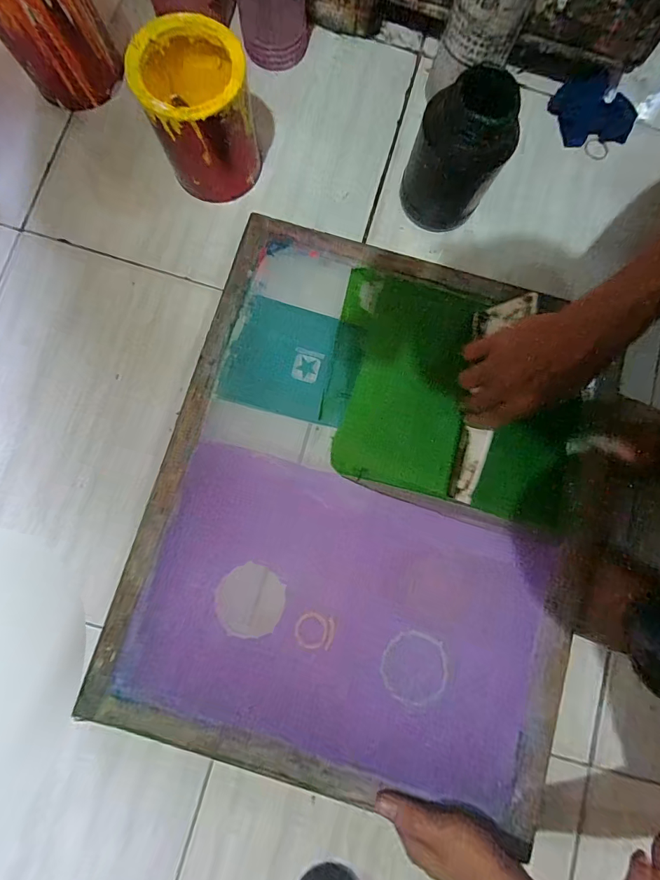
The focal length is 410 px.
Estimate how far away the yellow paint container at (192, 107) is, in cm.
45.2
